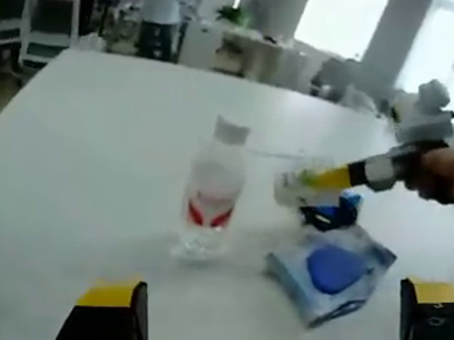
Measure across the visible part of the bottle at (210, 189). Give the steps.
Physical size ~ 5.1 cm
Edges: (188, 184), (237, 196)
Size in the image = sqrt((237 - 188)**2 + (196 - 184)**2) = 50 px
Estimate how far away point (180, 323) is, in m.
0.244
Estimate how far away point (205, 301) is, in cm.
27.7
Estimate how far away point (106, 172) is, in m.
0.388
